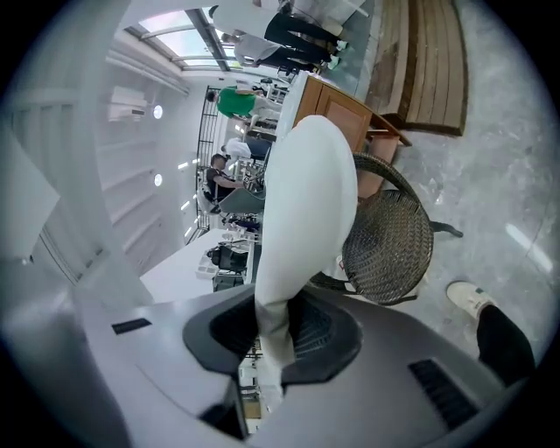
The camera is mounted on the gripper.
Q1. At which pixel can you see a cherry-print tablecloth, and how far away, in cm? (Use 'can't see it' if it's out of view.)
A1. can't see it

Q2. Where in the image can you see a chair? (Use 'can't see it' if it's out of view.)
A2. column 388, row 240

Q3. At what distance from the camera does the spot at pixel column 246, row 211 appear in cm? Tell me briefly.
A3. Depth: 132.9 cm.

